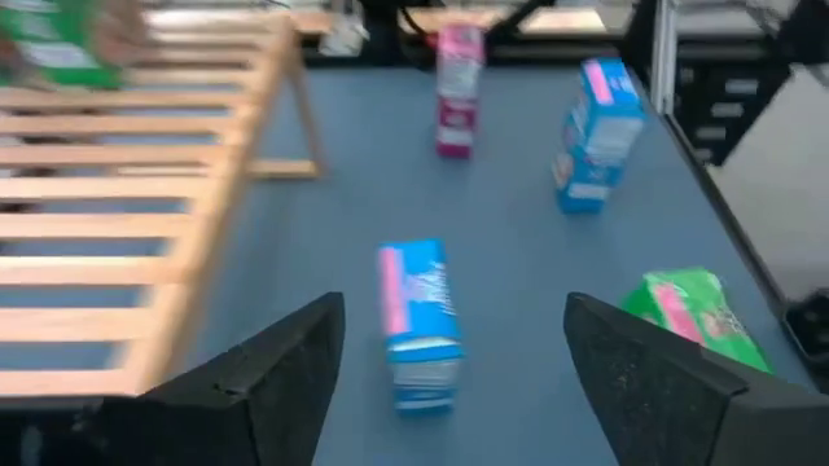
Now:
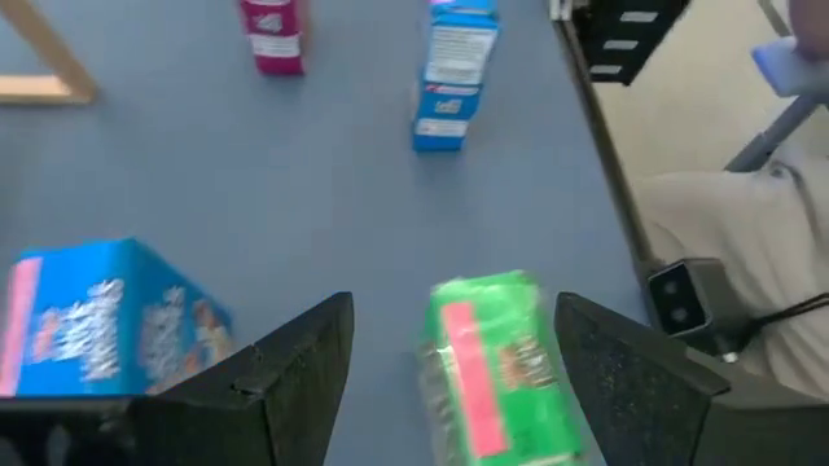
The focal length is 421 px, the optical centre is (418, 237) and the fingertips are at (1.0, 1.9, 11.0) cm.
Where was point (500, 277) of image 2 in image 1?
[682, 270]
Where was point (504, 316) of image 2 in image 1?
[699, 293]
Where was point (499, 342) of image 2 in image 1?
[702, 309]
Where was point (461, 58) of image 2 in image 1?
[615, 139]
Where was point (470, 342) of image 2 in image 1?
[680, 311]
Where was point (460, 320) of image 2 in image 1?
[667, 295]
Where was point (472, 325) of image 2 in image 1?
[677, 299]
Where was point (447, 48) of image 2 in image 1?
[606, 131]
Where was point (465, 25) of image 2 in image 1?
[621, 115]
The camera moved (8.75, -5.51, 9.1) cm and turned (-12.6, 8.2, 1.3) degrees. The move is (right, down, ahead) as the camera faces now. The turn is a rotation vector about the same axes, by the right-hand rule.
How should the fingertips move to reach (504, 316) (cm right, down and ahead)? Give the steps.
Match in image 1: (699, 293)
Lens distortion: small
Corrected for the turn = (699, 293) rotated by (12.6, -8.2, -1.3) degrees = (618, 194)
Disparity in y = 194 - 316 = -122 px
Pixels from centre = 194 - 237 = -43 px
Depth = (focal length · move down - pixels from centre · move ahead) / disparity = (421 · (-5.51) - (-43) · 9.1) / (-122) = (-2319.71 - (-391.3)) / (-122) = -1928.41 / (-122) = 15.8 cm
Right of the camera = (x - centre x) · depth / focal length = (504 - 418) · 15.8 / 421 = 3.2 cm
Down from the camera = (y - centre y) · depth / focal length = (316 - 237) · 15.8 / 421 = 3.0 cm
Offset = (right, down, depth) - fingertips = (3.2, 3.0, 15.8) - (1.0, 1.9, 11.0) = (2.2, 1.1, 4.8) cm
Would the fingertips close on that exact spot? no
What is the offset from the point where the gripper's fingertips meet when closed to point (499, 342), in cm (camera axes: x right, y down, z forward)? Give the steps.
Match in image 1: (702, 309)
Lens distortion: small
Corrected for the turn = (702, 309) rotated by (12.6, -8.2, -1.3) degrees = (619, 208)
Disparity in y = 208 - 342 = -134 px
Pixels from centre = 208 - 237 = -29 px
Depth = (focal length · move down - pixels from centre · move ahead) / disparity = (421 · (-5.51) - (-29) · 9.1) / (-134) = (-2319.71 - (-263.9)) / (-134) = -2055.81 / (-134) = 15.3 cm
Right of the camera = (x - centre x) · depth / focal length = (499 - 418) · 15.3 / 421 = 2.9 cm
Down from the camera = (y - centre y) · depth / focal length = (342 - 237) · 15.3 / 421 = 3.8 cm
Offset = (right, down, depth) - fingertips = (2.9, 3.8, 15.3) - (1.0, 1.9, 11.0) = (1.9, 1.9, 4.3) cm
Would the fingertips close on that exact spot? no
